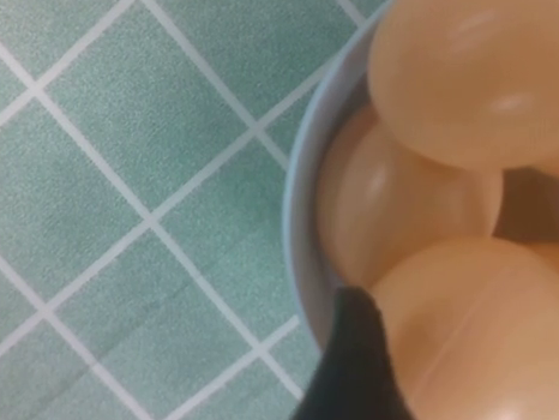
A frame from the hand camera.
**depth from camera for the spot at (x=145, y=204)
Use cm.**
Roughly 20 centimeters from the viewpoint.

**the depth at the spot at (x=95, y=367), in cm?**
Somewhere near 21 centimeters.

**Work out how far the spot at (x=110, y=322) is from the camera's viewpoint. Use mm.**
About 207 millimeters.

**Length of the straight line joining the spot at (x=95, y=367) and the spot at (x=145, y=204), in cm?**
Roughly 5 centimeters in a straight line.

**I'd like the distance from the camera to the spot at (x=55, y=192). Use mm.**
About 202 millimeters.

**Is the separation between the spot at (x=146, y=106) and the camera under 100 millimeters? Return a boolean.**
false

